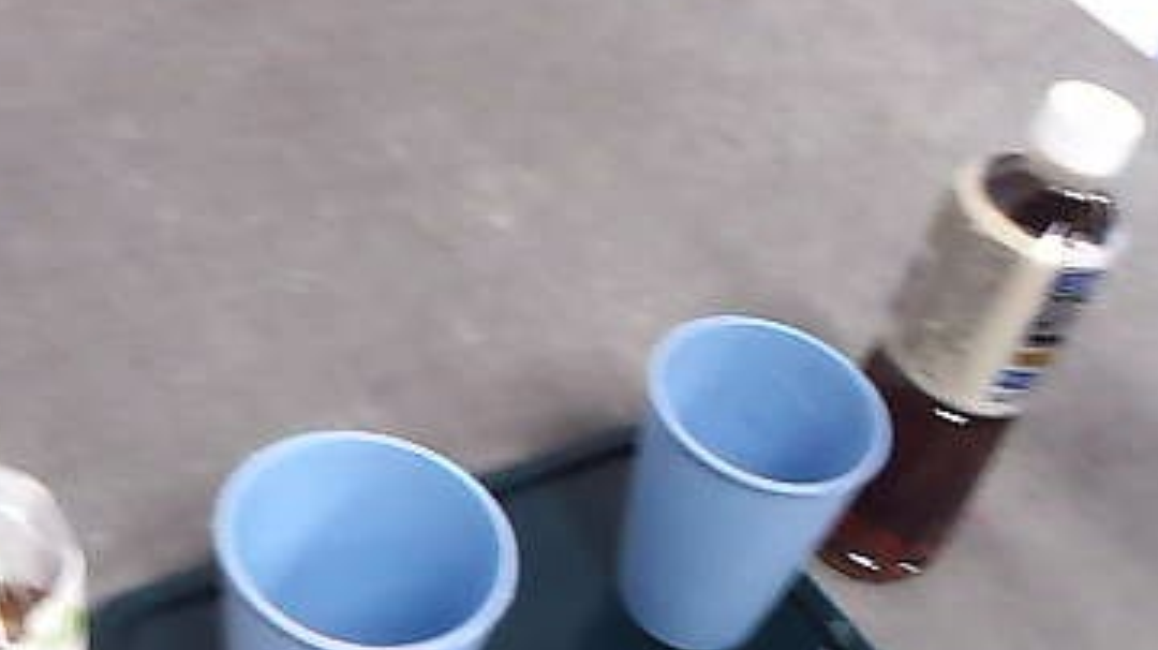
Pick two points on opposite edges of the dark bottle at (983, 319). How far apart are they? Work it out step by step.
True size ≈ 21.3 cm
Edge pixels: (854, 577), (1099, 88)
Apparent size = sqrt((1099 - 854)^2 + (577 - 88)^2) = 547 px
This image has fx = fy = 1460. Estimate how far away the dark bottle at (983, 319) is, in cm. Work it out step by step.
Distance = focal length * true size / apparent size = 1460 * 21.3 / 547 = 56.9 cm
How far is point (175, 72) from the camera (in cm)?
72.8
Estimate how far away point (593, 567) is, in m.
0.577
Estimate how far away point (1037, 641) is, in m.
0.616
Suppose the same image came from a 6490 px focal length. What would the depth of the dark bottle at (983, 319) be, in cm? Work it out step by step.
Distance = focal length * true size / apparent size = 6490 * 21.3 / 547 = 252.7 cm
